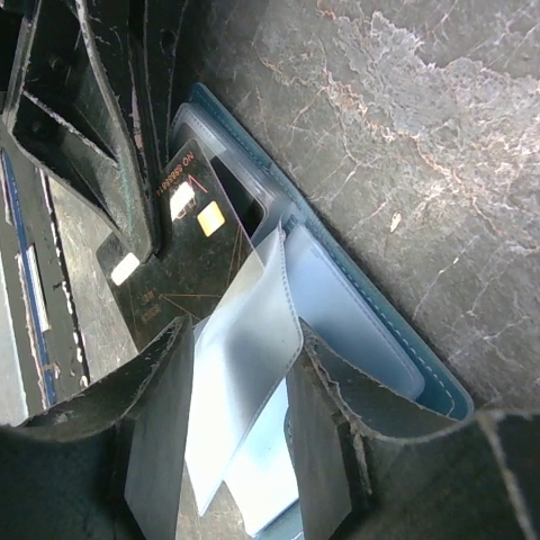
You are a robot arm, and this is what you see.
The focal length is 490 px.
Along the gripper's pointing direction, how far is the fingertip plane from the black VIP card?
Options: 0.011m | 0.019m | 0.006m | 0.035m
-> 0.035m
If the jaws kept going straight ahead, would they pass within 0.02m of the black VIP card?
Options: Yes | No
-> No
